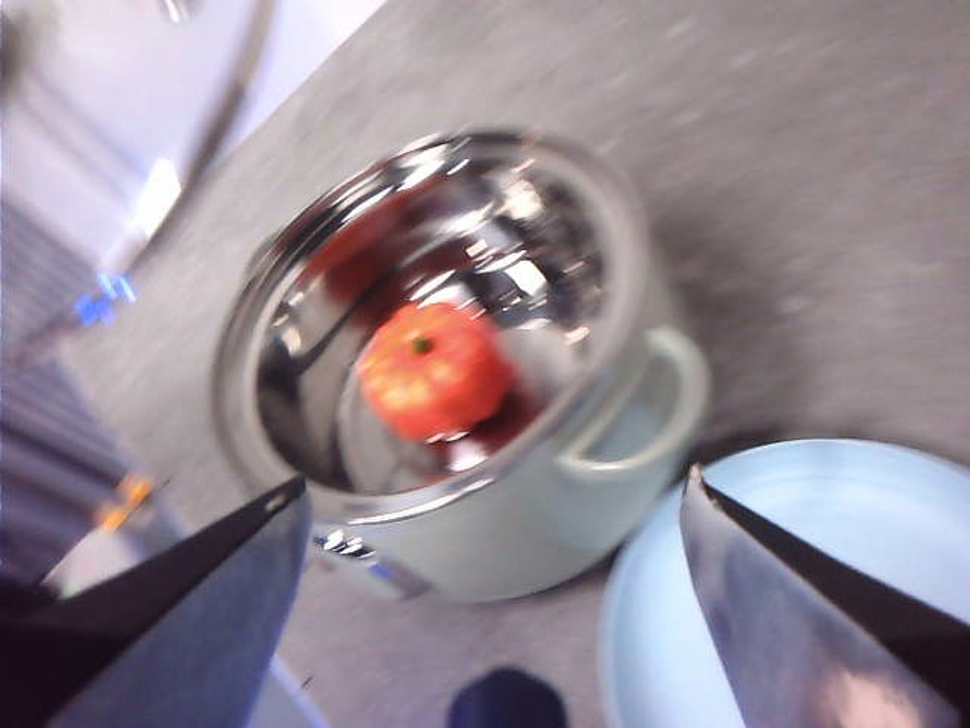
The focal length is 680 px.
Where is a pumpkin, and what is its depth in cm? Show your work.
Pixel: (431, 369)
Endpoints: (384, 423), (486, 322)
Size in pixels = sqrt((486 - 384)^2 + (423 - 322)^2) = 144 px
True size: about 7.7 cm
Distance from the camera = focal length * true size / size in pixels = 680 * 7.7 / 144 = 36.4 cm
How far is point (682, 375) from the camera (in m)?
0.277
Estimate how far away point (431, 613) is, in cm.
39.5
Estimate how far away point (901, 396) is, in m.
0.350
